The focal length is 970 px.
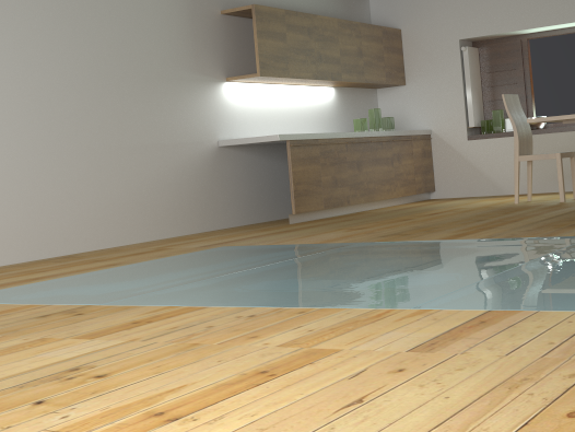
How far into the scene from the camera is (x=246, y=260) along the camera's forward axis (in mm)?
5551

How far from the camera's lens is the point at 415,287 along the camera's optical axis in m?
3.88

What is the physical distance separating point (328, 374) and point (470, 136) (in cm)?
883

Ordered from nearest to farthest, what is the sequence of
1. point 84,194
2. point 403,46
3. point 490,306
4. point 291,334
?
point 291,334, point 490,306, point 84,194, point 403,46

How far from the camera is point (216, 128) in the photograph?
8.75 m

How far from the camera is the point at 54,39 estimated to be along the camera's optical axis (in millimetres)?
7068

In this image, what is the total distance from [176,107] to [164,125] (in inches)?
9.2

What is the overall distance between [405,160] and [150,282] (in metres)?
6.16

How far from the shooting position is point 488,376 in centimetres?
227

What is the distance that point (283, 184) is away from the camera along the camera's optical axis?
966 centimetres

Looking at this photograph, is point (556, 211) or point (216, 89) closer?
point (556, 211)

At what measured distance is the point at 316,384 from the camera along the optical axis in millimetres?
2330

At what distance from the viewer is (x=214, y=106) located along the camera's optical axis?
28.6 feet

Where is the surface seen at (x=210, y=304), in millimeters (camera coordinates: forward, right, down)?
(3855, -305, 348)

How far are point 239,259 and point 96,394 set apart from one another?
325 cm

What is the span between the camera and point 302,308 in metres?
3.55

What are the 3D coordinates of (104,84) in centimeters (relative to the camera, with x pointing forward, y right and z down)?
(751, -143, -103)

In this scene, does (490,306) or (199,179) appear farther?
(199,179)

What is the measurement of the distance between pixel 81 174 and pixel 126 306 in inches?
136

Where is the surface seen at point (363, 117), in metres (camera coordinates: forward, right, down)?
(11.17, 0.88, -1.14)

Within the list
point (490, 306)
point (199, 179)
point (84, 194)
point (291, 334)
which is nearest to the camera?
point (291, 334)

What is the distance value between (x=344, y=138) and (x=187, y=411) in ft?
24.4

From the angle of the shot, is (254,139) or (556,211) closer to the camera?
(556,211)
